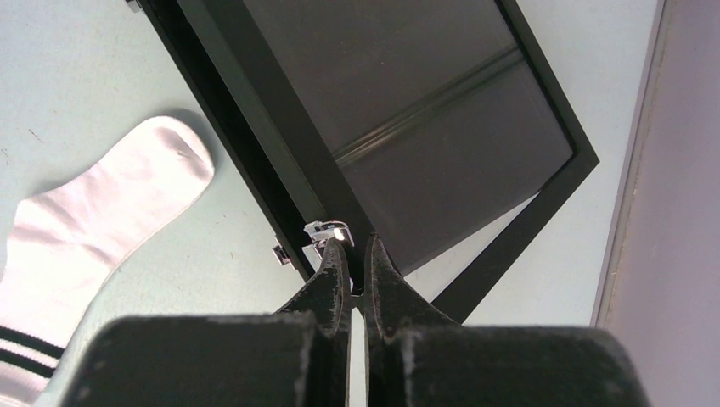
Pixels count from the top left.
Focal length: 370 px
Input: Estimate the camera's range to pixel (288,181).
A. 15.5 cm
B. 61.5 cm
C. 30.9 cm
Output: A
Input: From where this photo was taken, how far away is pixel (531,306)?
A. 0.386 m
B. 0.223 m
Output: A
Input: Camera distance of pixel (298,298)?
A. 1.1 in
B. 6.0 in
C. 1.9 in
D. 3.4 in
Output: D
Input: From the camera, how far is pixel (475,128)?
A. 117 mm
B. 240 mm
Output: B
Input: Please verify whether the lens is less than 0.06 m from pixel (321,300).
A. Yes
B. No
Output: B
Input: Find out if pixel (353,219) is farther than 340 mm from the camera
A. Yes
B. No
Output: B
